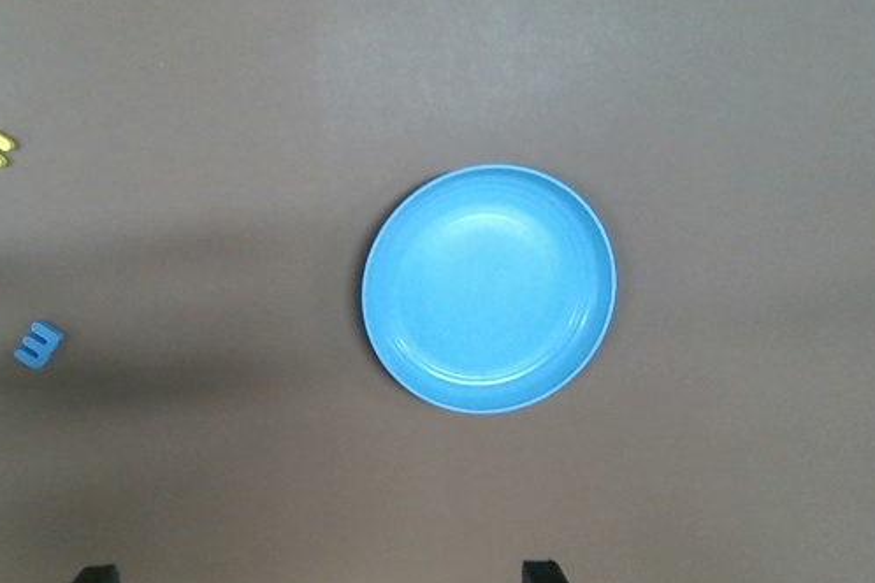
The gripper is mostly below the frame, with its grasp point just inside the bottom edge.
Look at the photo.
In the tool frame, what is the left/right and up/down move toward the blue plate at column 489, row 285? 0.110 metres right, 0.046 metres up.
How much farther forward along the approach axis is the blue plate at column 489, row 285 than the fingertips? About 0.386 metres.
